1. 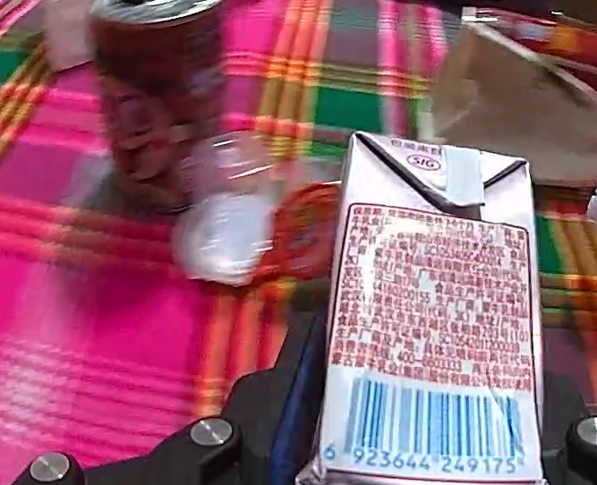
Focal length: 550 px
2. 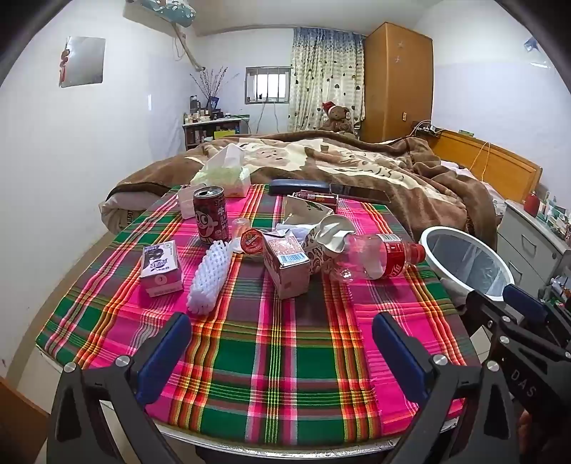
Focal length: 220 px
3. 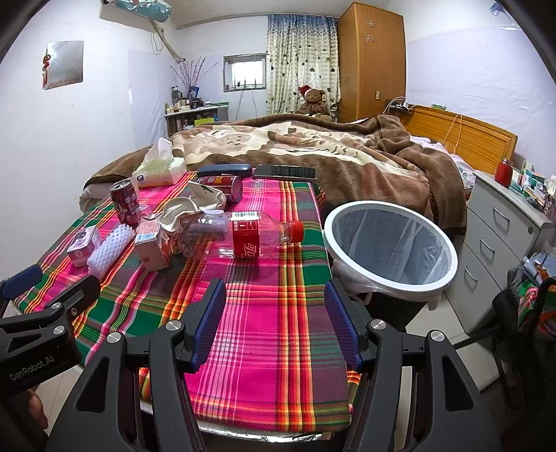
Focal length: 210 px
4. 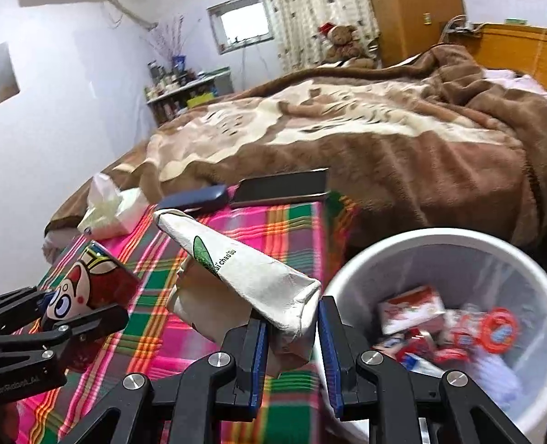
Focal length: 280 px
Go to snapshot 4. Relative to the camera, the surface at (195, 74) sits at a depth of 2460 mm.
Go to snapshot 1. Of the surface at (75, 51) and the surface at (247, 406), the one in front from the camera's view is the surface at (247, 406).
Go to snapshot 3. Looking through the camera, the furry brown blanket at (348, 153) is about 835 mm away.
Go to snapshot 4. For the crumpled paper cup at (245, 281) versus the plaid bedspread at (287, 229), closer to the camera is the crumpled paper cup.
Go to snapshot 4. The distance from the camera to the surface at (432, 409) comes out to 56 mm.
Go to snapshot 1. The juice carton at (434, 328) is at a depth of 84 mm.
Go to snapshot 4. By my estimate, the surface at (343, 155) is 614 mm from the camera.
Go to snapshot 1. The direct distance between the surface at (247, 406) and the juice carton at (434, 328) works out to 33 mm.
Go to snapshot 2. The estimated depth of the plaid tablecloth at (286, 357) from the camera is 190 mm.
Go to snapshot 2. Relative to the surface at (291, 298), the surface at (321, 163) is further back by 807 mm.
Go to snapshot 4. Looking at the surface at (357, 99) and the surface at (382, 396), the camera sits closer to the surface at (382, 396).
